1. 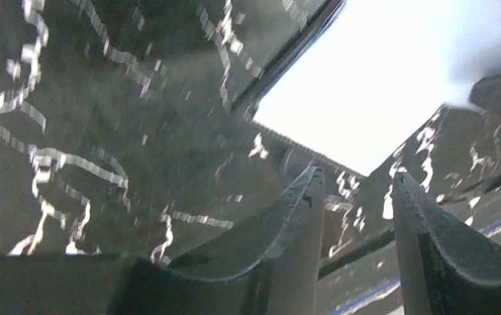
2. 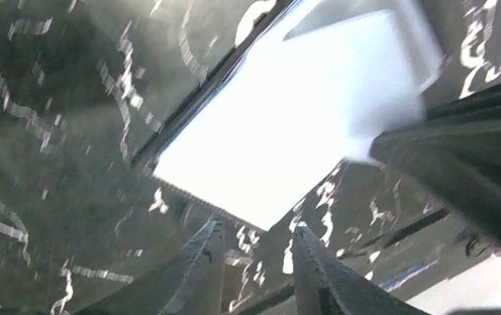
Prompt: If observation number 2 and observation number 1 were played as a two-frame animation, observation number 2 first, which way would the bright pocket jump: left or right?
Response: Right

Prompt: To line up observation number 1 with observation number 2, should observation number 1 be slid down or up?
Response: Down

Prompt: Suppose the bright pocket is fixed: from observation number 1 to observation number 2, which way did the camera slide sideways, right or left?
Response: Right

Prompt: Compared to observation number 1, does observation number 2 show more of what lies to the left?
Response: No

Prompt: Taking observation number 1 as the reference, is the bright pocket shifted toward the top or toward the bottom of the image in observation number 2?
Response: Toward the bottom

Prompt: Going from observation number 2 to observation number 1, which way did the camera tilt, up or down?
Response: Down

